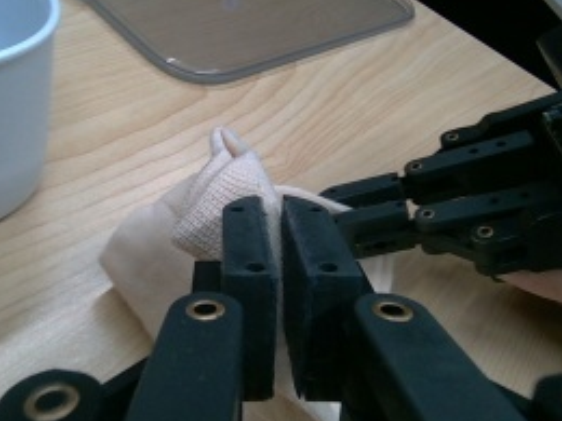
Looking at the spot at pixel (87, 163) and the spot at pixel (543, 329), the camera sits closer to the spot at pixel (87, 163).
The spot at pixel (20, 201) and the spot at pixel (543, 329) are 0.25 metres apart.
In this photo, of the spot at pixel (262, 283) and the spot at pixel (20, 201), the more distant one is the spot at pixel (20, 201).
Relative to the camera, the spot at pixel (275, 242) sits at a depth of 0.10 metres.
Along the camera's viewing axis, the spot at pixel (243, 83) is 0.29 metres out.
